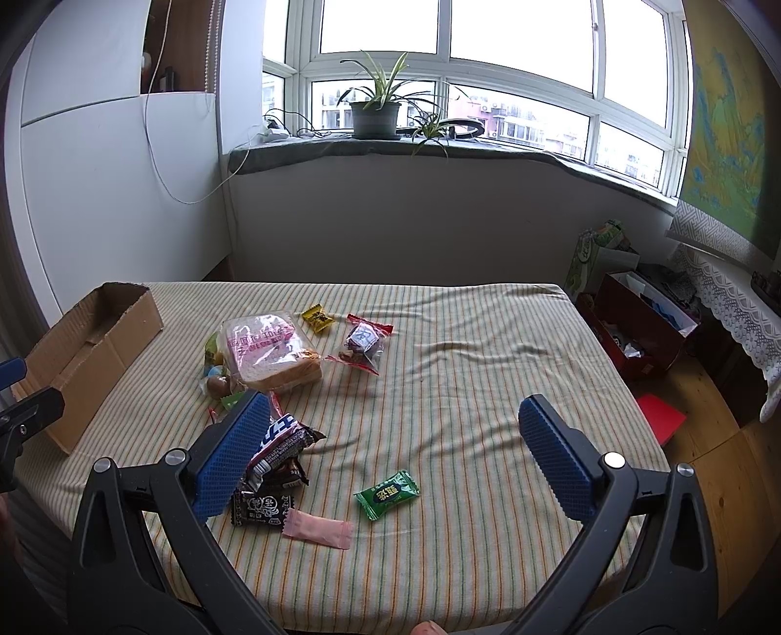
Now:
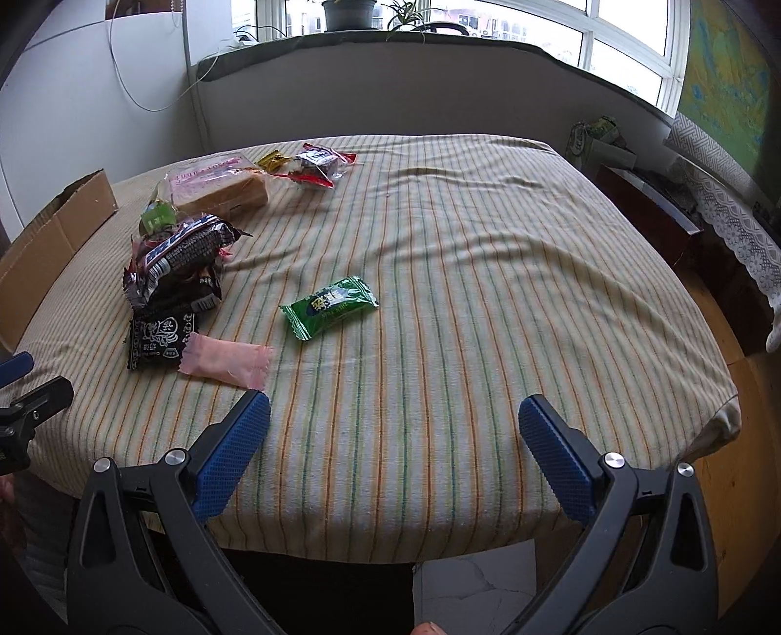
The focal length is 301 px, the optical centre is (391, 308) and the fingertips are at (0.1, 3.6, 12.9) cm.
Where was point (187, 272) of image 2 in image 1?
[280, 466]
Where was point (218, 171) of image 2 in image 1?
[278, 347]
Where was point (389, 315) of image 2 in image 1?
[427, 502]
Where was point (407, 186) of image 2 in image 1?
[436, 367]
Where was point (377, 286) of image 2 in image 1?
[418, 478]
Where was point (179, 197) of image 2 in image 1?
[245, 371]
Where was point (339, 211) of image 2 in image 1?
[383, 397]
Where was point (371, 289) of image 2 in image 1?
[415, 482]
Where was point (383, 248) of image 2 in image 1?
[421, 444]
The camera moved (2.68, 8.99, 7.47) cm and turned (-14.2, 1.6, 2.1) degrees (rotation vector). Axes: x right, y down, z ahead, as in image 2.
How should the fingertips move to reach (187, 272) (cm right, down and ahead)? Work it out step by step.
Same point in image 1: (280, 466)
Lens distortion: too large to triangulate
Depth by eye: about 13.6 cm
Right of the camera: about -11.1 cm
Down from the camera: about -2.0 cm
Offset = (right, down, depth) - fingertips = (-11.1, -2.0, 13.6) - (0.1, 3.6, 12.9) = (-11.2, -5.6, 0.7) cm
Would closing now pinch that exact spot? no
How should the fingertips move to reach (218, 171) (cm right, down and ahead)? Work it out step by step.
Same point in image 1: (278, 347)
Lens distortion: too large to triangulate
Depth by eye: about 21.2 cm
Right of the camera: about -15.1 cm
Down from the camera: about -12.0 cm
Offset = (right, down, depth) - fingertips = (-15.1, -12.0, 21.2) - (0.1, 3.6, 12.9) = (-15.2, -15.6, 8.3) cm
Would closing now pinch that exact spot? no
